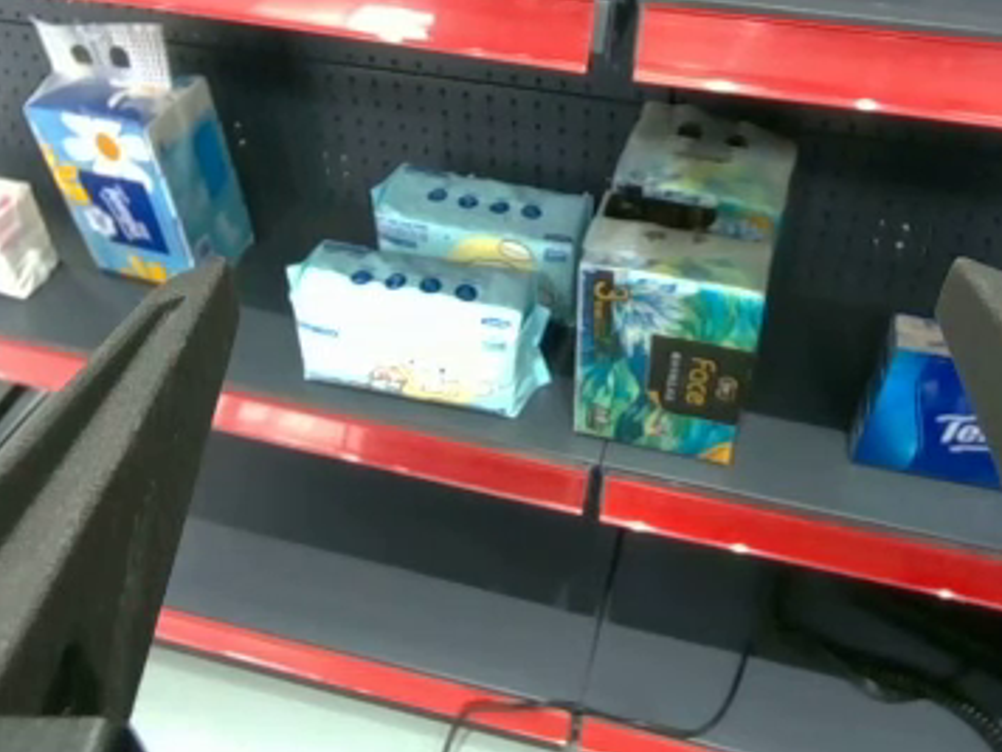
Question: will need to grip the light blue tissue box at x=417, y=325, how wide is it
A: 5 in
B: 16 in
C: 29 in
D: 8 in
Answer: A

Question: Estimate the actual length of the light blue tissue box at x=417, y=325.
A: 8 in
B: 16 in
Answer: A

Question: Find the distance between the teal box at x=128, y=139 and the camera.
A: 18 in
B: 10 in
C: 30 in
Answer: C

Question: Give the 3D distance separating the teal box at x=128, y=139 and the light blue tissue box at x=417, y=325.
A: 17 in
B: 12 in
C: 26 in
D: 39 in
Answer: B

